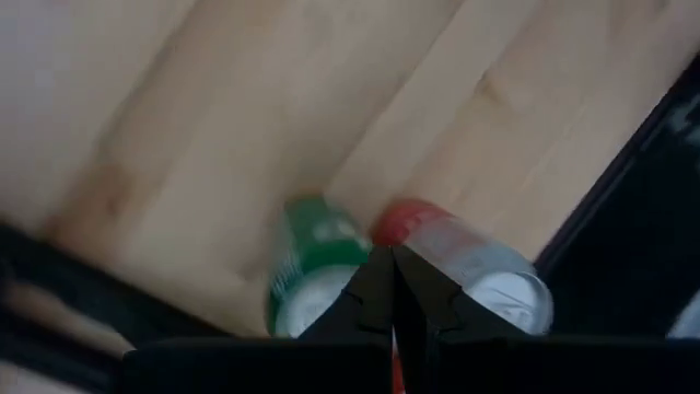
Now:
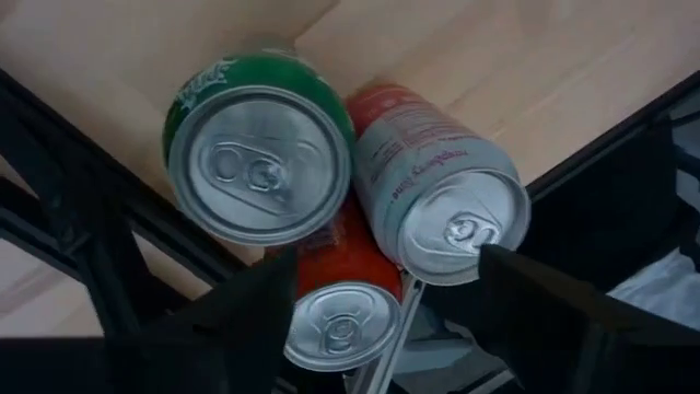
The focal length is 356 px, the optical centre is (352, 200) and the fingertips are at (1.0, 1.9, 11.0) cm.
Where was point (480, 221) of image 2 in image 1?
[510, 309]
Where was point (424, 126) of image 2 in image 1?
[444, 243]
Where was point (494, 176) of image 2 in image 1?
[510, 272]
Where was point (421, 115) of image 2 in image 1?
[440, 234]
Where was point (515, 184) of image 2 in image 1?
[528, 273]
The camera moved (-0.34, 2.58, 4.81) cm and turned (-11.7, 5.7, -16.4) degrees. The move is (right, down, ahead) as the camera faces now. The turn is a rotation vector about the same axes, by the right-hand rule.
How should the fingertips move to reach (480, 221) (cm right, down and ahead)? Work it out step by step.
In image 1: (510, 309)
Lens distortion: small
Corrected for the turn = (510, 309) rotated by (11.7, -5.7, 16.4) degrees = (439, 263)
Parallax in y = 263 - 221 = 42 px
Pixels from centre = 263 - 200 = 63 px
Depth = (focal length * move down - pixels from centre * move ahead) / parallax = (356 * 2.58 - 63 * 4.81) / 42 = (918.48 - 303.03) / 42 = 615.45 / 42 = 14.7 cm
Right of the camera = (x - centre x) * depth / focal length = (480 - 352) * 14.7 / 356 = 5.3 cm
Down from the camera = (y - centre y) * depth / focal length = (221 - 200) * 14.7 / 356 = 0.9 cm
From the fingertips = (right, down, depth) - fingertips = (5.3, 0.9, 14.7) - (1.0, 1.9, 11.0) = (4.3, -1.0, 3.7) cm
Would closing now pinch that exact spot? no
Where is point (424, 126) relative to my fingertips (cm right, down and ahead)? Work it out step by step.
In image 1: (444, 243)
Lens distortion: small
Corrected for the turn = (444, 243) rotated by (11.7, -5.7, 16.4) degrees = (402, 189)
Parallax in y = 189 - 126 = 63 px
Pixels from centre = 189 - 200 = -11 px
Depth = (focal length * move down - pixels from centre * move ahead) / parallax = (356 * 2.58 - (-11) * 4.81) / 63 = (918.48 - (-52.91)) / 63 = 971.39 / 63 = 15.4 cm
Right of the camera = (x - centre x) * depth / focal length = (424 - 352) * 15.4 / 356 = 3.1 cm
Down from the camera = (y - centre y) * depth / focal length = (126 - 200) * 15.4 / 356 = -3.2 cm
From the fingertips = (right, down, depth) - fingertips = (3.1, -3.2, 15.4) - (1.0, 1.9, 11.0) = (2.1, -5.1, 4.4) cm
Would closing now pinch that exact spot? no
